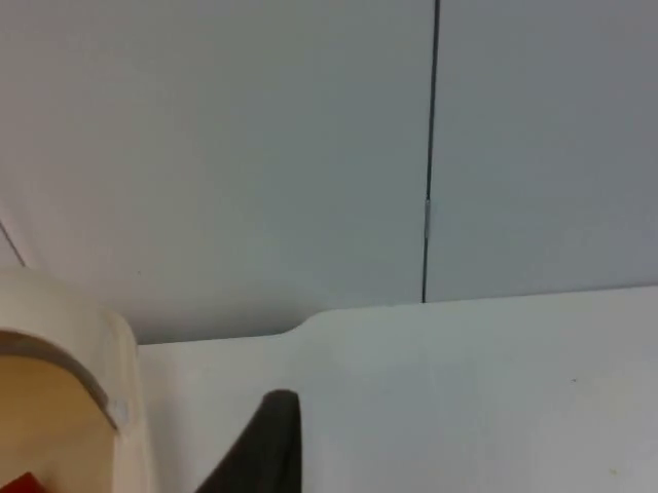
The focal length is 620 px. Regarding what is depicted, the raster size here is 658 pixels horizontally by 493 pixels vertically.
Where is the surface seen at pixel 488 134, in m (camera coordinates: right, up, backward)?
(0.139, 0.113, -0.545)

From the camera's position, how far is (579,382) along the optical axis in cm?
60.6

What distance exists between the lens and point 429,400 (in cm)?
60.3

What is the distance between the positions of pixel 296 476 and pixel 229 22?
431mm

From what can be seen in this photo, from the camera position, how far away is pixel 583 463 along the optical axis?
0.54m

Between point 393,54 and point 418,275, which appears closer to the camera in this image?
point 393,54

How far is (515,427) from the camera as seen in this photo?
0.57m

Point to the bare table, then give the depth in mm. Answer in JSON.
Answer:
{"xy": [463, 389], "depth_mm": 609}

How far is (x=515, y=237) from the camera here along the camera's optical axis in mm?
635

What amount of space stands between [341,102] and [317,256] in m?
0.18

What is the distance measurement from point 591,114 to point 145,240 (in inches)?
16.62

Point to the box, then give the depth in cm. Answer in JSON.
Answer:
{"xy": [61, 340], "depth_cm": 39.8}

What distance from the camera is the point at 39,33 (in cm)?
46.4

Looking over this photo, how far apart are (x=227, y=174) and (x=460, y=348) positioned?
29.4cm

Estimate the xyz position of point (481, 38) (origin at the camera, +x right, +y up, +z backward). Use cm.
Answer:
(11.8, 17.3, -48.3)

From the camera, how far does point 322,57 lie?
0.49 metres

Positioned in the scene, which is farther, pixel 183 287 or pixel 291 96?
pixel 183 287

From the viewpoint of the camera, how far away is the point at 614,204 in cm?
61.2

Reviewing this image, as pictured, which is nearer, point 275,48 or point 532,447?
point 275,48
